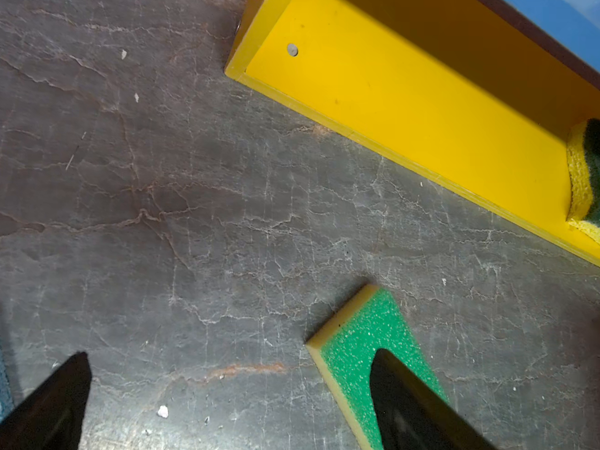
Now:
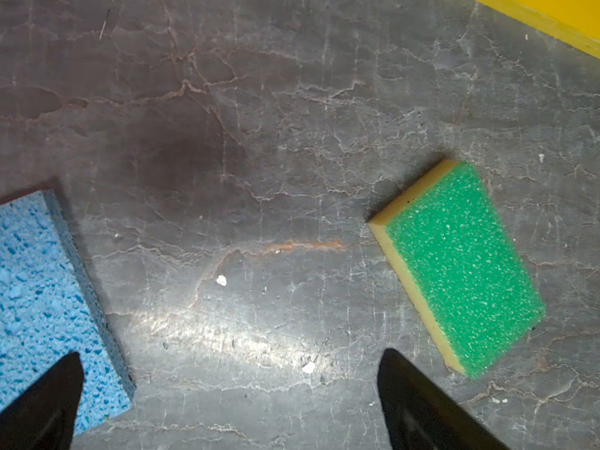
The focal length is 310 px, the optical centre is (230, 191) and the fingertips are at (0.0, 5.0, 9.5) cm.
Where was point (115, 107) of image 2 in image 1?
[72, 232]
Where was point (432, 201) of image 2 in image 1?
[358, 325]
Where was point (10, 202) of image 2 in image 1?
out of view
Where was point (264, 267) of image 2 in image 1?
[207, 394]
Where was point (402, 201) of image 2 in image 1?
[334, 324]
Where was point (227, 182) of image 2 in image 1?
[175, 305]
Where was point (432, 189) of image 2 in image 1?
[358, 314]
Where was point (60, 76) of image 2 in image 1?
[20, 202]
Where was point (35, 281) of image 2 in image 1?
out of view
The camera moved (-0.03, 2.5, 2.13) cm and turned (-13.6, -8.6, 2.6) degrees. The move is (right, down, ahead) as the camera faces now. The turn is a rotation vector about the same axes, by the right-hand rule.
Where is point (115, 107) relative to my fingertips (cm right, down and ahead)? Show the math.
Same point in image 1: (72, 232)
Lens distortion: small, but non-square pixels can throw off triangulation
Estimated depth: about 17.2 cm
Right of the camera: about -6.4 cm
Down from the camera: about -4.4 cm
Offset = (right, down, depth) - fingertips = (-6.4, -4.4, 17.2) - (0.0, 5.0, 9.5) = (-6.4, -9.4, 7.7) cm
Between the fingers? no
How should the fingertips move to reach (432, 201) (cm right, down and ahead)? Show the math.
Same point in image 1: (358, 325)
Lens distortion: small, but non-square pixels can throw off triangulation
Estimated depth: about 18.6 cm
Right of the camera = (x - centre x) * depth / focal length = (432 - 230) * 18.6 / 310 = 12.1 cm
Down from the camera = (y - centre y) * depth / focal length = (201 - 191) * 18.6 / 310 = 0.6 cm
Offset = (right, down, depth) - fingertips = (12.1, 0.6, 18.6) - (0.0, 5.0, 9.5) = (12.1, -4.4, 9.1) cm
Between the fingers? no
